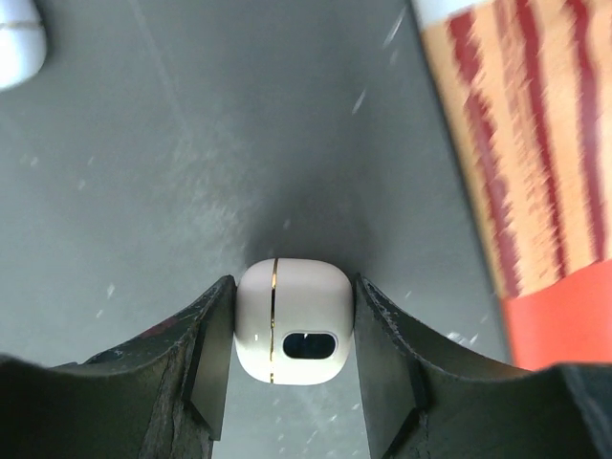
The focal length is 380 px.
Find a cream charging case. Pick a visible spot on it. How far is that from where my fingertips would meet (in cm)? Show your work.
Where the fingertips would meet: pixel (296, 283), depth ≈ 14.9 cm
Cream charging case: pixel (294, 303), depth ≈ 13.3 cm
Forward = object depth - fingertip depth = 13.3 - 14.9 = -1.6 cm
Right of the fingertips ≈ 0.0 cm
Down from the fingertips ≈ 0.5 cm
Total distance = √(forward² + right² + down²) = √((-1.6)² + 0.0² + 0.5²) = 1.7 cm
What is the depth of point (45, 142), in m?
0.147
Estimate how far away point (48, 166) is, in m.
0.152
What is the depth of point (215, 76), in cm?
12.4
